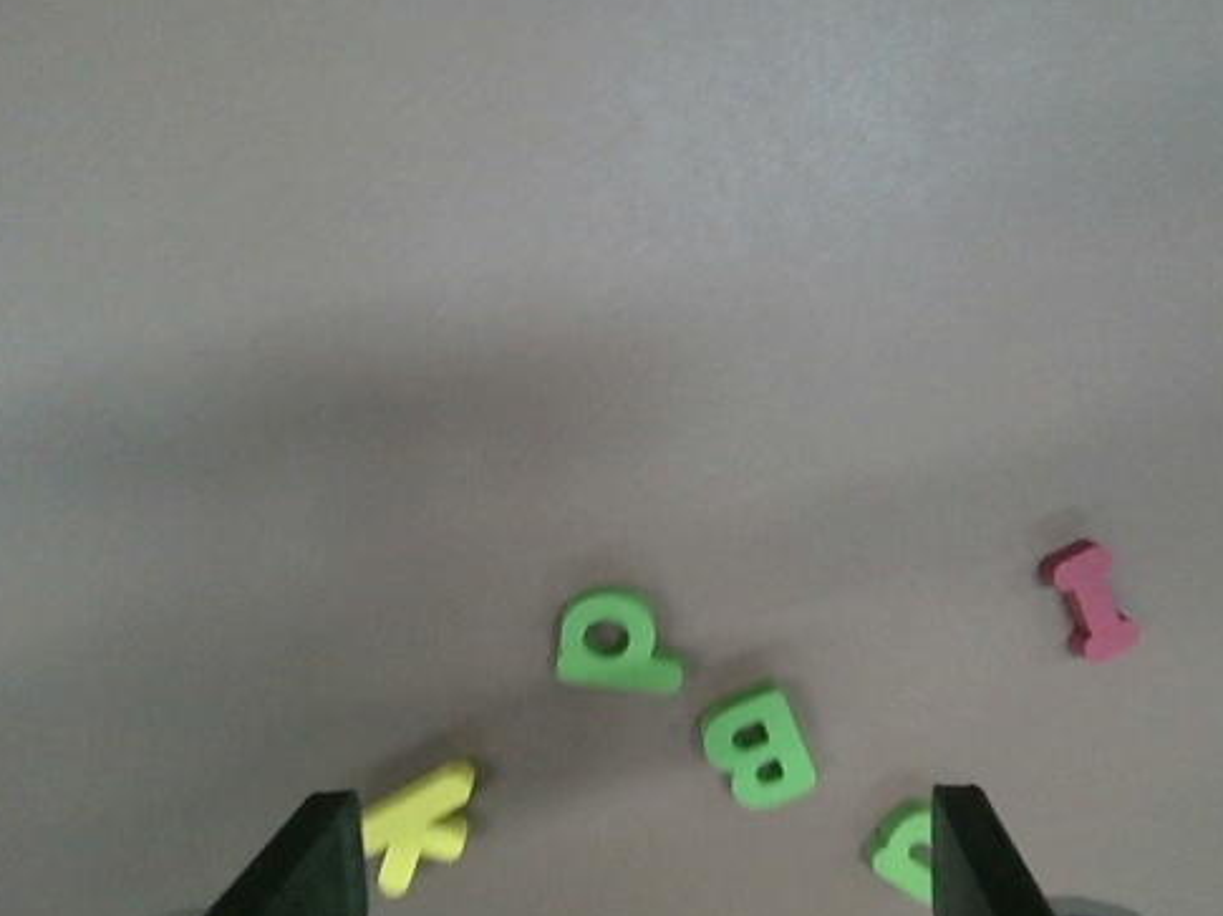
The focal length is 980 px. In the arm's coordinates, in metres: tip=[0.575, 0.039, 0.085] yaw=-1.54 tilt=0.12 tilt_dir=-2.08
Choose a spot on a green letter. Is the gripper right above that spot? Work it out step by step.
Green letter: pixel (750, 733)
Where the gripper would land: (634, 627)
Offset right in the picture ≈ 0.030 m
Offset up in the picture ≈ -0.033 m
Picture right, in the arm's axes = (cos(yaw), sin(yaw)) = (cos(-1.54), sin(-1.54)) = (0.031, -1.000)
Picture up, in the arm's axes = (-sin(yaw), cos(yaw)) = (1.000, 0.031)
Move = offset right · picture right + offset up · picture up = 0.030 · (0.031, -1.000) + (-0.033) · (1.000, 0.031) = (-0.032, -0.031) m
Target = tip + move = (0.575, 0.039) + (-0.032, -0.031) = (0.543, 0.008) m
Distance to move = √((-0.032)² + (-0.031)²) = 0.045 m
Lined up (within 0.02 m)? 0.045 ≥ 0.02, so no
